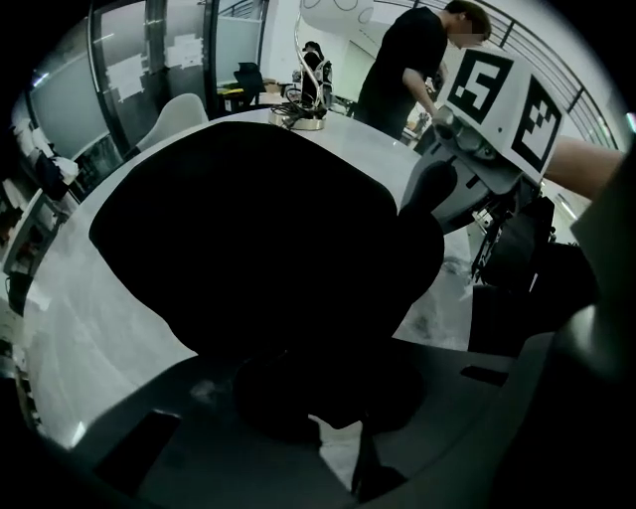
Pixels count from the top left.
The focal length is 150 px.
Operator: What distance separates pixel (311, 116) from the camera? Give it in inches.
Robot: about 10.9 in
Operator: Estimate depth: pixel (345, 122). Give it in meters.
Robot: about 0.419 m
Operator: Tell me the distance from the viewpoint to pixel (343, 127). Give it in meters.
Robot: about 0.376 m
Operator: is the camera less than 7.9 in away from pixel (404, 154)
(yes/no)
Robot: no
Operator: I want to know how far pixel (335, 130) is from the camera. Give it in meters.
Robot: about 0.342 m
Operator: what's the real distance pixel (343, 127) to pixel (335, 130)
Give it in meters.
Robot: about 0.065 m
